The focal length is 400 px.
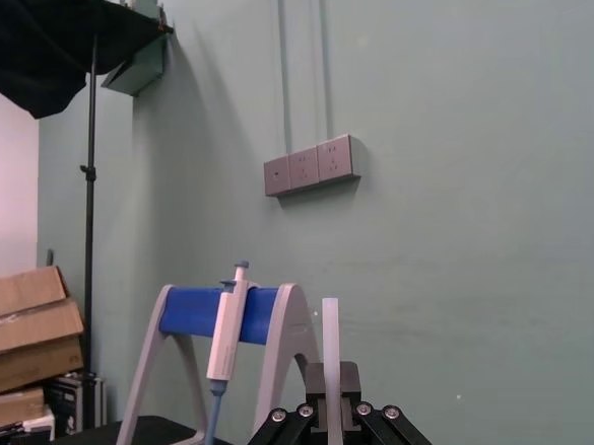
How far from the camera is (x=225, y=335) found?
476mm

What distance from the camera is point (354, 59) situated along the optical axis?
886 mm

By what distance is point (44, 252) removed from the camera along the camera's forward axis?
2.363 m

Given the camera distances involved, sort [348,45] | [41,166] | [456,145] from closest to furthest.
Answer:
1. [456,145]
2. [348,45]
3. [41,166]

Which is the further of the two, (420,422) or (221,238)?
(221,238)

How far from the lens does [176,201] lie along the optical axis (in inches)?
53.43

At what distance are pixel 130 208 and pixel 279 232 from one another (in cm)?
84.7

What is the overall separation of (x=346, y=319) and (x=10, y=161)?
246.1cm

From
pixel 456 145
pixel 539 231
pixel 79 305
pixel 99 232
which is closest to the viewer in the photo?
pixel 539 231

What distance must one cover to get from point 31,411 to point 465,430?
1.586m

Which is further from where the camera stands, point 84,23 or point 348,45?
point 84,23

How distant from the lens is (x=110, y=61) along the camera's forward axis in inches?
49.78

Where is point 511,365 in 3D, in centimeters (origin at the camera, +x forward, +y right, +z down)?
(62.8, 34.7, 23.2)

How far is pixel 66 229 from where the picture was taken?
2.134 m

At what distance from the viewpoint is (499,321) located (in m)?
0.647

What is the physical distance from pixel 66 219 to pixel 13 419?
1012mm

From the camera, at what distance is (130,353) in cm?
152.1

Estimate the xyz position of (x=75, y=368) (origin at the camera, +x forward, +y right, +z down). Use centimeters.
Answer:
(170.1, -94.5, 62.6)

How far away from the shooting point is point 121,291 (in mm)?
1603

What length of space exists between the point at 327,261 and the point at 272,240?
0.607 ft

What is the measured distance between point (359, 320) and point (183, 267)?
2.271 feet

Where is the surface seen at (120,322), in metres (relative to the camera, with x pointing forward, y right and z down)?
(1.595, -0.705, 0.402)

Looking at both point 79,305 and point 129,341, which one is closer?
point 129,341
